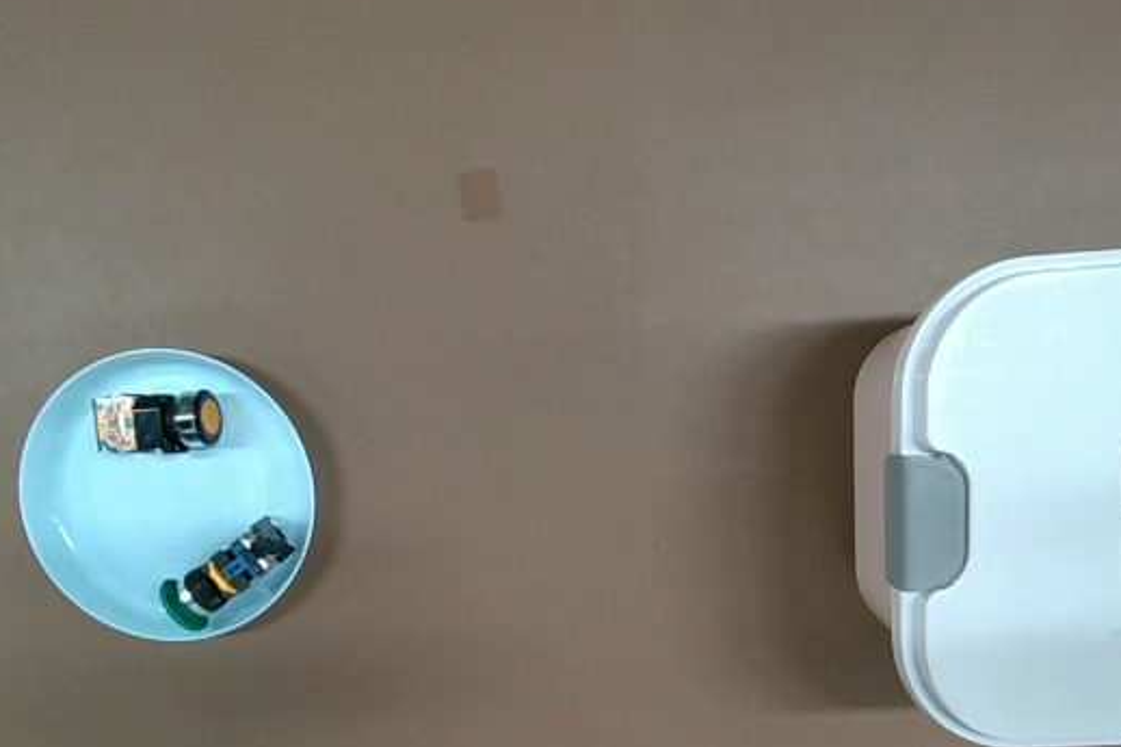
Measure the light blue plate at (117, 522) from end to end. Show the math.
True span ≈ 18.5 cm
Opposite edges: (60, 388), (272, 600)
Apparent span = √((272 − 60)² + (600 − 388)²) = 300 px
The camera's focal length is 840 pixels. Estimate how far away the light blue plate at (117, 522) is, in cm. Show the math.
Depth = focal length × true span ÷ apparent span = 840 × 18.5 ÷ 300 = 51.8 cm
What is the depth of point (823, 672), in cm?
56.2
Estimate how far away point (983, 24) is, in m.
0.51
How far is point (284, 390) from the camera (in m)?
0.53
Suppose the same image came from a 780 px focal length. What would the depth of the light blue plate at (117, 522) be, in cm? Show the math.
Depth = focal length × true span ÷ apparent span = 780 × 18.5 ÷ 300 = 48.1 cm
